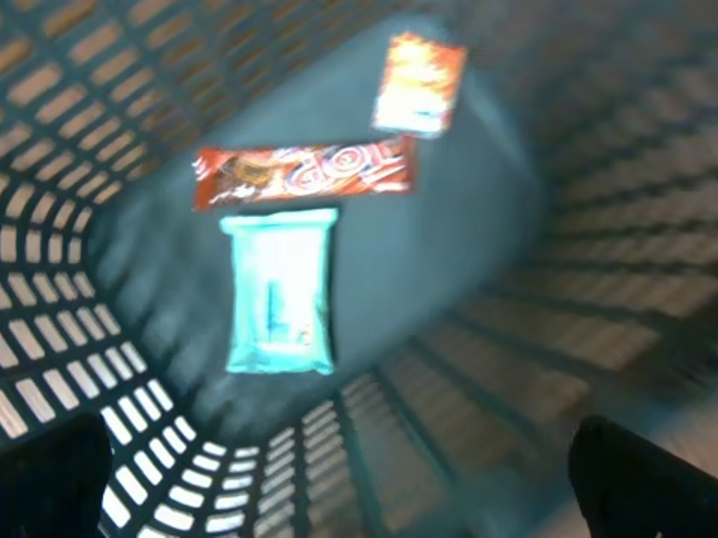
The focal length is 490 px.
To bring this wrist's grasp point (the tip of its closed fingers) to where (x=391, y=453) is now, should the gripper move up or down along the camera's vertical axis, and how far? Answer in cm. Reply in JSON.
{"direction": "down", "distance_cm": 6.2}

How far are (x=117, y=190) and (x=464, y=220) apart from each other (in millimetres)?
281

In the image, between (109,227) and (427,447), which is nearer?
(427,447)

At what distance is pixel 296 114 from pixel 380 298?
16.9cm

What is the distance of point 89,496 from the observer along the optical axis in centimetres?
8.9

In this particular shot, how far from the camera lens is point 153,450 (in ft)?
1.023

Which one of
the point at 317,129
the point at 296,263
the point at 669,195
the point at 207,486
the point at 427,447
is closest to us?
the point at 427,447

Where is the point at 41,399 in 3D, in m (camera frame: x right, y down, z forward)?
(-0.174, 0.072, 0.255)

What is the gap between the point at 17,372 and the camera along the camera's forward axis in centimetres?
25.1

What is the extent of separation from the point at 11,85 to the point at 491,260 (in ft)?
1.123

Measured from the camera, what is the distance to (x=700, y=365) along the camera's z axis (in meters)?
0.180

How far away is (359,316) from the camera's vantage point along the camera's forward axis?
40.0 centimetres

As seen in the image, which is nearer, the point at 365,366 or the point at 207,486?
the point at 207,486

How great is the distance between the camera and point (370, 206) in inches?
15.95

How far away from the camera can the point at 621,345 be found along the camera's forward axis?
0.219 metres

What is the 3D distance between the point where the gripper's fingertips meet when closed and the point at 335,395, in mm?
291

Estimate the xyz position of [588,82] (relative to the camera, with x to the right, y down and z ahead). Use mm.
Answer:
(151, -123, 325)

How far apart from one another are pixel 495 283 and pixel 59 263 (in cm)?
33.1

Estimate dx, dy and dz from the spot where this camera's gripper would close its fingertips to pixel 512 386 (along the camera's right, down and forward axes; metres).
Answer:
(0.081, 0.024, 0.148)

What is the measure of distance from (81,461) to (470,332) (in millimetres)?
275

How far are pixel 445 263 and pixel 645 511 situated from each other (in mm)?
333

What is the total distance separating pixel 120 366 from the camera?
339mm

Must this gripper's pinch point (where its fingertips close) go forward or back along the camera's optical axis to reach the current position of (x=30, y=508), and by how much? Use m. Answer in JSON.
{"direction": "back", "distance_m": 0.023}

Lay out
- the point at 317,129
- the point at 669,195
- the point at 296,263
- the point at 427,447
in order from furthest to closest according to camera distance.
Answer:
the point at 317,129, the point at 296,263, the point at 669,195, the point at 427,447

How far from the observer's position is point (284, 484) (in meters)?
0.290

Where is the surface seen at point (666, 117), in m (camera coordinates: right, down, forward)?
(0.178, -0.088, 0.289)

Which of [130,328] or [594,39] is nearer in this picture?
[594,39]
